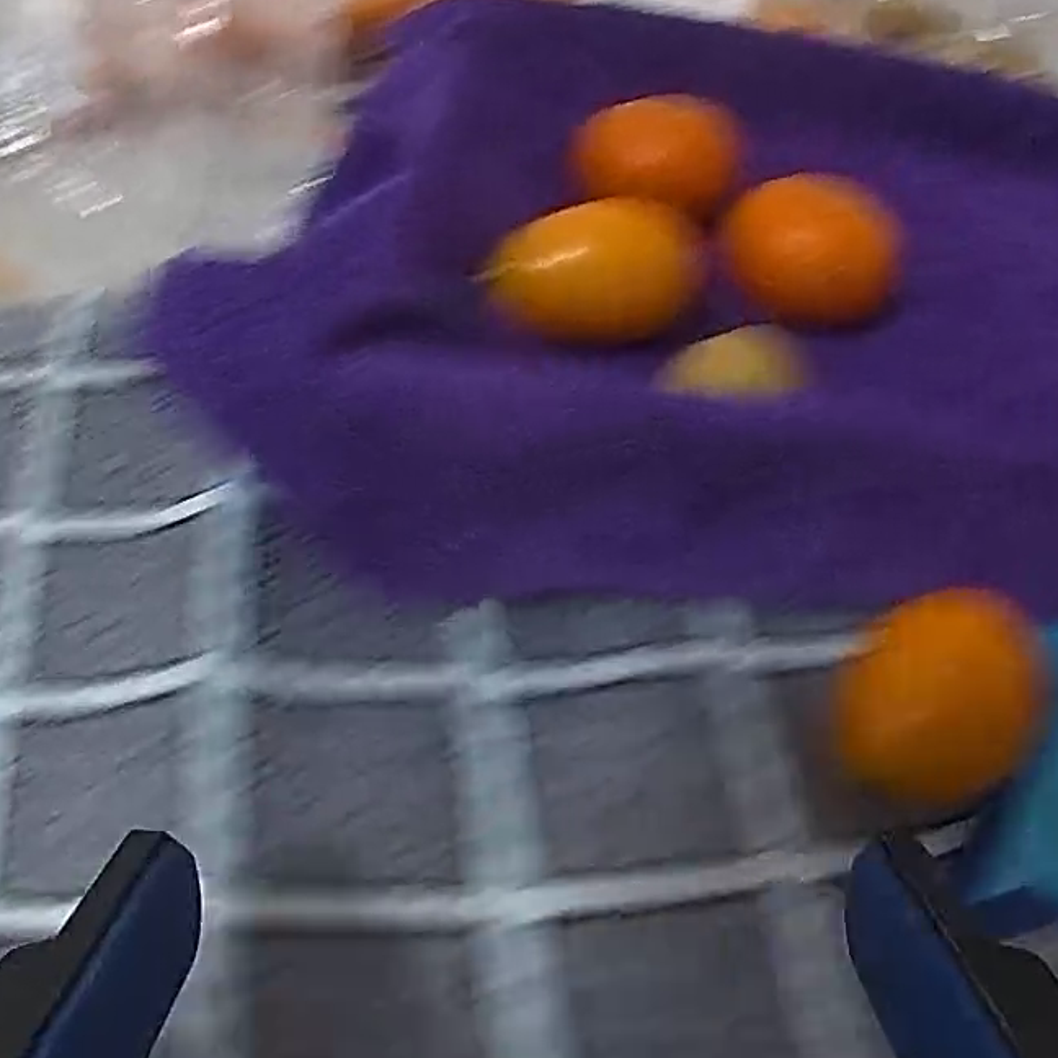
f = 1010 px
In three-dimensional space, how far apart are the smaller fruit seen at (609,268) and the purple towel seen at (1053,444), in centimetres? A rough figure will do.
9
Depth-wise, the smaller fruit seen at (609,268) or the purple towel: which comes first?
purple towel
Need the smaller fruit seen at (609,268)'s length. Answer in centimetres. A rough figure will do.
5
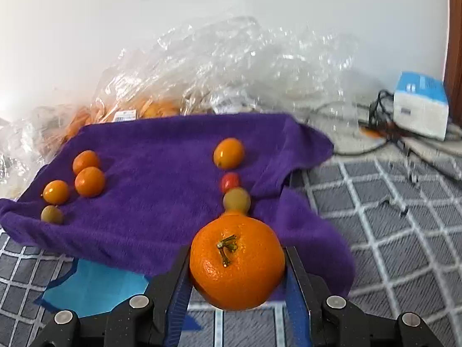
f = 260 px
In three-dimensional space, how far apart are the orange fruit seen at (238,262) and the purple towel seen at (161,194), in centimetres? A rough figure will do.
20
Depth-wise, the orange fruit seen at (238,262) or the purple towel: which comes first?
orange fruit
